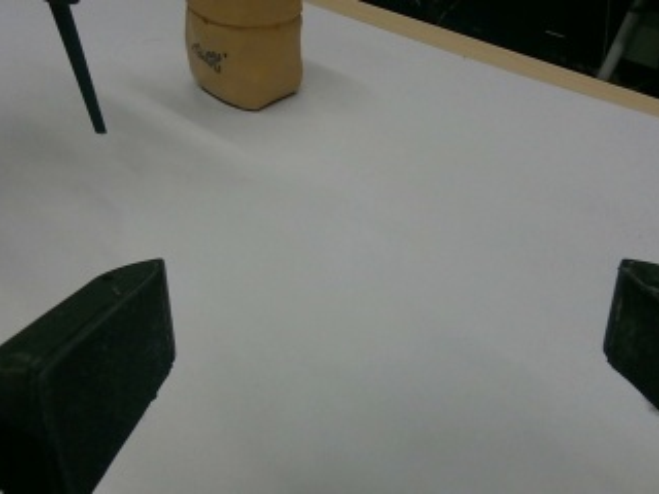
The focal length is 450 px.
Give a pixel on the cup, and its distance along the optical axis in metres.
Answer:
(244, 52), 0.287 metres

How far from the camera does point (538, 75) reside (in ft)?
1.373

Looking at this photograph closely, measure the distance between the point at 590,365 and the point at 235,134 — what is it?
0.240 metres

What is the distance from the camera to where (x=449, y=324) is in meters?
0.196

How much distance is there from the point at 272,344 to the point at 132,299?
0.385 feet

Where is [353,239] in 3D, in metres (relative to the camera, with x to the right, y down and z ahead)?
(0.012, -0.004, 0.232)

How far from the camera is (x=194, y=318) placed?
7.73 inches

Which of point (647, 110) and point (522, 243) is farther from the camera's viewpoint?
point (647, 110)

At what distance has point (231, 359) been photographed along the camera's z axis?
0.183m

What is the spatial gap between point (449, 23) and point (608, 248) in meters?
1.853

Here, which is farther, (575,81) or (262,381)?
(575,81)

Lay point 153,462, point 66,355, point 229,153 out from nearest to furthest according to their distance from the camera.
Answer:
1. point 66,355
2. point 153,462
3. point 229,153

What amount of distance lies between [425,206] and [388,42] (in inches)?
9.15

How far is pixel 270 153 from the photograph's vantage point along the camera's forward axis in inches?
11.16

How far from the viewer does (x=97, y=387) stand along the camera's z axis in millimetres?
67

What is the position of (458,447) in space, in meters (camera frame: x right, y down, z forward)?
(0.046, 0.072, 0.159)

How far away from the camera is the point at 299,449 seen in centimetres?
15.8

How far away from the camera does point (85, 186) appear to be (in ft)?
0.840
